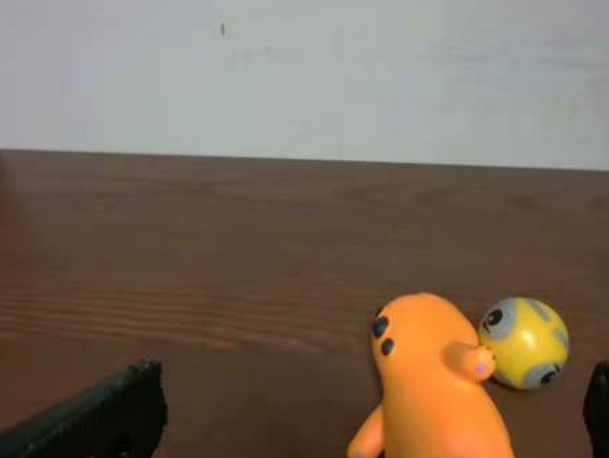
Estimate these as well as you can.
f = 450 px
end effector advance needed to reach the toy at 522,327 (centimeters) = 15.5
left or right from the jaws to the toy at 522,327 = right
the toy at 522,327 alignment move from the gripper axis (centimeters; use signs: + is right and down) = (9.8, 10.6)
